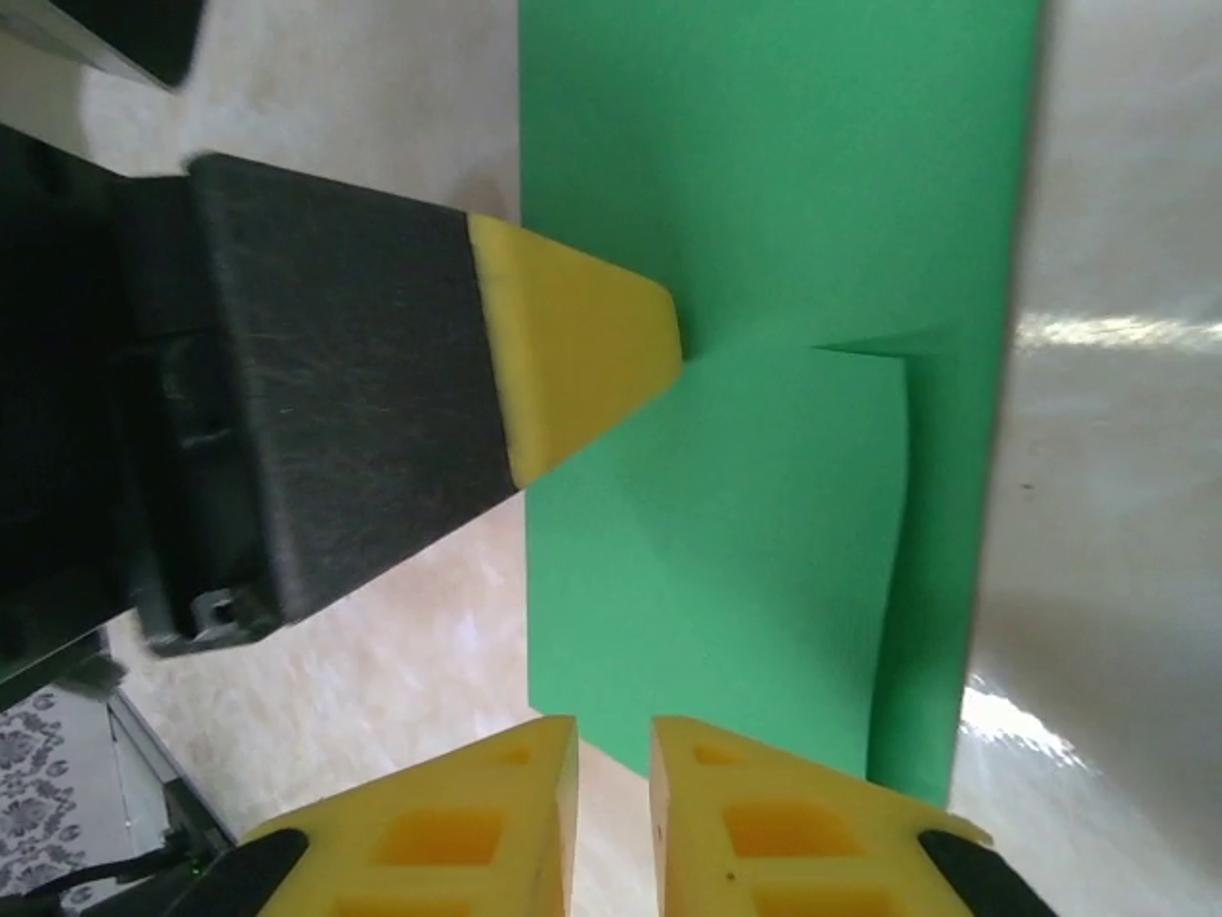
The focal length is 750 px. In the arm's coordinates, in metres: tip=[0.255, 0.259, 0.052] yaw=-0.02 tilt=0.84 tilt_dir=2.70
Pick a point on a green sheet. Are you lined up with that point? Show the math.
Green sheet: pixel (745, 554)
Where the gripper would land if it went straight down: (791, 660)
Error right in the picture ≈ -0.009 m
Error up in the picture ≈ 0.016 m
Picture right, in the arm's axes = (cos(yaw), sin(yaw)) = (cos(-0.02), sin(-0.02)) = (1.000, -0.020)
Picture up, in the arm's axes = (-sin(yaw), cos(yaw)) = (0.020, 1.000)
Move = error right × picture right + error up × picture up = -0.009 × (1.000, -0.020) + 0.016 × (0.020, 1.000) = (-0.009, 0.016) m
New position = tip + move = (0.255, 0.259) + (-0.009, 0.016) = (0.246, 0.275) m
Length of the move = √((-0.009)² + 0.016²) = 0.018 m
Lined up (within 0.02 m)? 0.018 < 0.02, so yes
